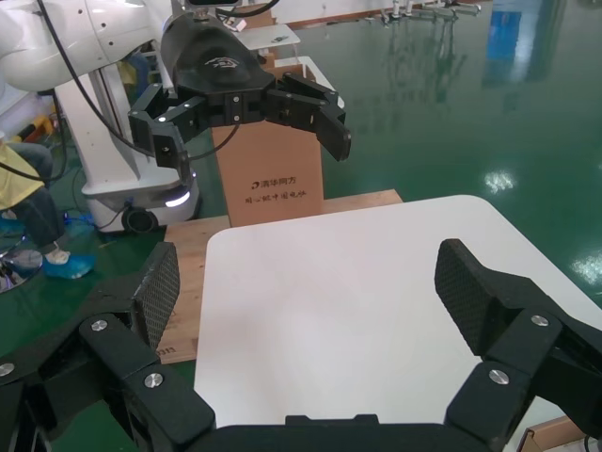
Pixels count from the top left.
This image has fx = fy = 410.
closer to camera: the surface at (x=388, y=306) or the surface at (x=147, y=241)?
The surface at (x=388, y=306)
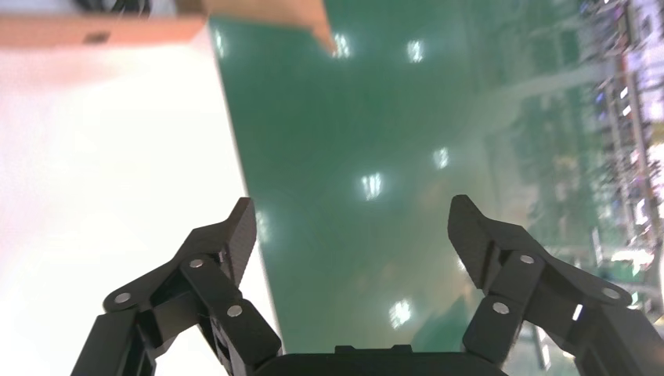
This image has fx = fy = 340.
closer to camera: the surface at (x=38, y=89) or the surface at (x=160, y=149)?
The surface at (x=38, y=89)
